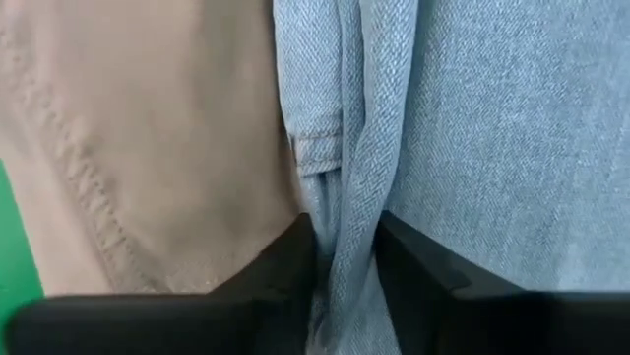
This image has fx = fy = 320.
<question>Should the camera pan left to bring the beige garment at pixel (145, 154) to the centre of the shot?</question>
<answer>yes</answer>
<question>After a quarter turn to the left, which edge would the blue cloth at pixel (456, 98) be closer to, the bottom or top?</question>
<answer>top</answer>
